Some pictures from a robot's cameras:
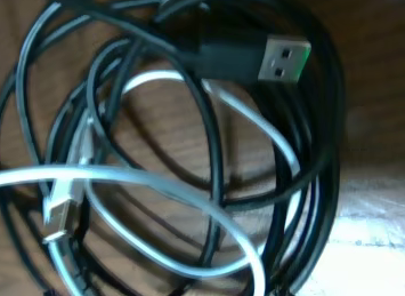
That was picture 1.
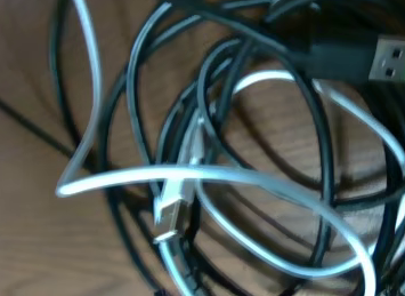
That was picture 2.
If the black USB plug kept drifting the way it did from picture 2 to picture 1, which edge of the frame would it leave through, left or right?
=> Left.
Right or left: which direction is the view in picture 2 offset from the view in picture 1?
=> Left.
